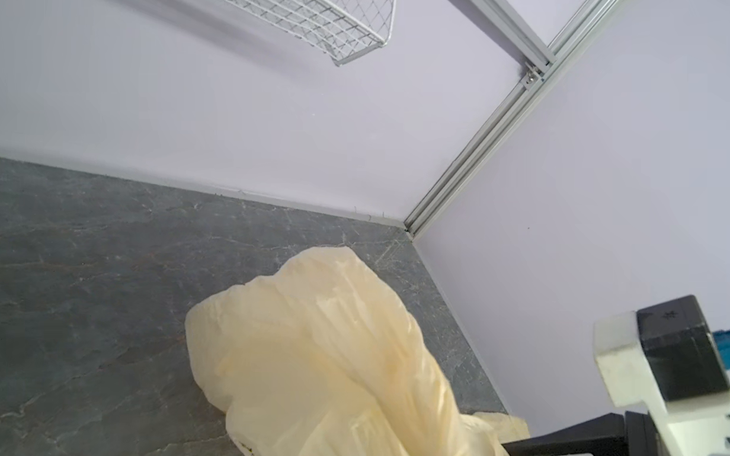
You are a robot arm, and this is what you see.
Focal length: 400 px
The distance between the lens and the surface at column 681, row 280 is 53.0 cm.
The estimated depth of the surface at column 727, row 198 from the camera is 50.4 cm.
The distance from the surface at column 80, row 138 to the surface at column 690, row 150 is 79.5 cm.
